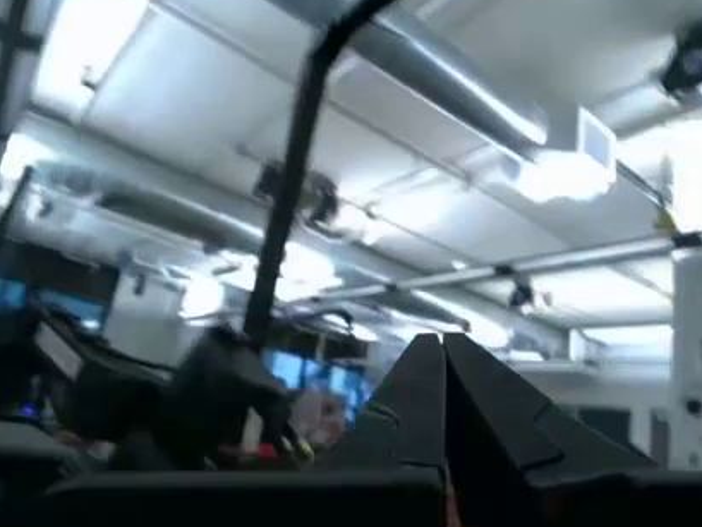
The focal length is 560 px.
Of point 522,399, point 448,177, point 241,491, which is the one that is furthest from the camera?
point 448,177

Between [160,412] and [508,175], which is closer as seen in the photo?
[160,412]

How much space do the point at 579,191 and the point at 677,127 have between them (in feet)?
2.067

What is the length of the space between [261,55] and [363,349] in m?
2.969

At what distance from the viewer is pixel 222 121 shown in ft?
11.535

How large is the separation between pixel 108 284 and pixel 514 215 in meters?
3.393

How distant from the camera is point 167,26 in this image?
2.881 meters

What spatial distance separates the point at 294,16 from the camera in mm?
2084

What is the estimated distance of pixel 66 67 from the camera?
333.2cm

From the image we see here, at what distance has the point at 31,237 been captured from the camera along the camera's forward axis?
468.1 centimetres

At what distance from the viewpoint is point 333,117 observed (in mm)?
3384

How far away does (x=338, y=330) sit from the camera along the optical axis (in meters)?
5.118

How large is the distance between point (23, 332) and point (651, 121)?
310.0 cm

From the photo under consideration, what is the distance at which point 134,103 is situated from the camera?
3.518 m

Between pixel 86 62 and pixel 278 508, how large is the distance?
3.729 meters

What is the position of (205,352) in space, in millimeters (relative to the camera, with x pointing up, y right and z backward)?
(-62, -101, -394)

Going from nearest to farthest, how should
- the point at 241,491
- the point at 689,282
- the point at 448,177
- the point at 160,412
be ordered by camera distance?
1. the point at 241,491
2. the point at 160,412
3. the point at 689,282
4. the point at 448,177

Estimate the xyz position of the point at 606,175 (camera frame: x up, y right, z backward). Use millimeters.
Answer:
(454, 1327, -2797)

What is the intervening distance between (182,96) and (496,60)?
72.80 inches

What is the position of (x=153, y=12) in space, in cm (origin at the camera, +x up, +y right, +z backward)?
(124.3, -97.3, -281.2)

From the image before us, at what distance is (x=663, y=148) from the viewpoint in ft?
10.106

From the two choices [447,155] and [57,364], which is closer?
[57,364]
